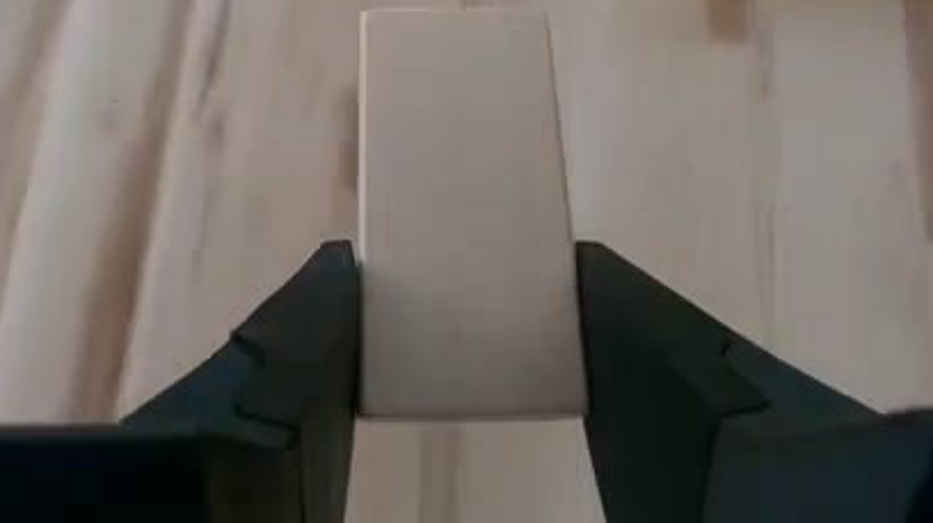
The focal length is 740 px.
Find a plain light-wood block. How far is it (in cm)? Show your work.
Location: (472, 334)
Edge pixels: (359, 215), (567, 213)
Apparent span = sqrt((567 - 359)^2 + (215 - 213)^2) = 208 px
Physical span ≈ 2.8 cm
Depth = focal length * physical span / apparent span = 740 * 2.8 / 208 = 10.0 cm
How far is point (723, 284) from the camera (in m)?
0.201
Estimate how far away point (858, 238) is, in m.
0.201
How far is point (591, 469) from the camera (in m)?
0.193
